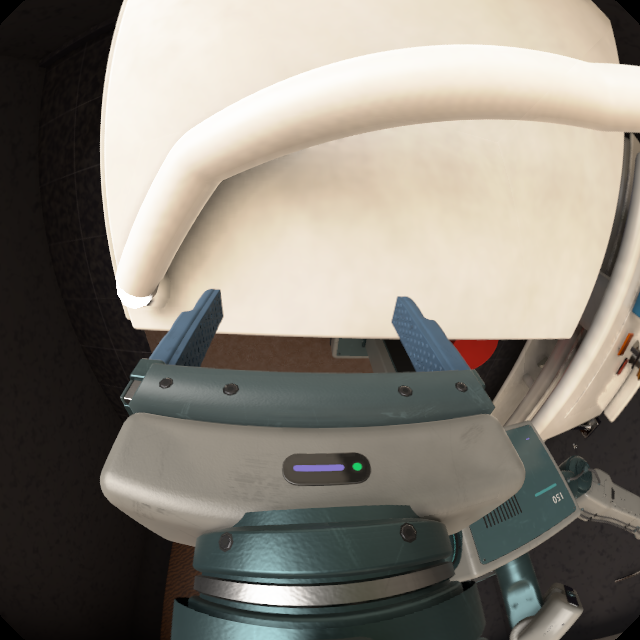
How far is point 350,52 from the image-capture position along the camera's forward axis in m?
0.195

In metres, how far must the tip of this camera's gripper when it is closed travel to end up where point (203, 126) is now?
0.194

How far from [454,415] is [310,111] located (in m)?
0.207

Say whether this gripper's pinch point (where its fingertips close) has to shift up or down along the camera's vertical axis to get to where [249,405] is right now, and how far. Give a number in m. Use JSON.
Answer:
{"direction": "down", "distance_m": 0.031}

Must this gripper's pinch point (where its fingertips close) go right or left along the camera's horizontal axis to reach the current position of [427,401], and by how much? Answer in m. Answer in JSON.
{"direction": "right", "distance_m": 0.038}

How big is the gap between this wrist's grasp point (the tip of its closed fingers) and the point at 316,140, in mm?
141

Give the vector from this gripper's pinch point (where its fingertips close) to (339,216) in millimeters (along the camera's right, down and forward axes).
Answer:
(31, -120, 147)

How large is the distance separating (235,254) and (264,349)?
120.2cm

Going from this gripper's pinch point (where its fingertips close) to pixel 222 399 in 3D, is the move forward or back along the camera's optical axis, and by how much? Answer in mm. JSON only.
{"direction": "back", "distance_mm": 98}

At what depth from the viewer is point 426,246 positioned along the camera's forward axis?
335 millimetres

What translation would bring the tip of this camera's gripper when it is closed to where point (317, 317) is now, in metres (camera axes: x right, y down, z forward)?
(0.003, 0.005, 0.222)

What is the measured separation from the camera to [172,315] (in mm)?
369

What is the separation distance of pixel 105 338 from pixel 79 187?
101.9 centimetres

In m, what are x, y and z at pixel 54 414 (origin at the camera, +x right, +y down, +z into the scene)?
(-1.832, 0.652, 1.055)

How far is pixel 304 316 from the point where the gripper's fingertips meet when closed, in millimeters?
220

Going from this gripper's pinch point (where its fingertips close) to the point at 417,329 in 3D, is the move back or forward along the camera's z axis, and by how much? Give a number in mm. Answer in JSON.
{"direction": "back", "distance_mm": 32}

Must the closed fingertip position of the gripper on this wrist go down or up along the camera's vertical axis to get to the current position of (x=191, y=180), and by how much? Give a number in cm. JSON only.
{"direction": "up", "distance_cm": 12.8}

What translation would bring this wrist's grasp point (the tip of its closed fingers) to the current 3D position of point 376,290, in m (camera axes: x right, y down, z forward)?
(0.087, -0.033, 0.204)

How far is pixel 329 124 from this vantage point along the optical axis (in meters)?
0.162

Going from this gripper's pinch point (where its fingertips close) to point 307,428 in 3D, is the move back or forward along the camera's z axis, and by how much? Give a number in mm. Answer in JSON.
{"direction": "back", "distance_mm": 102}
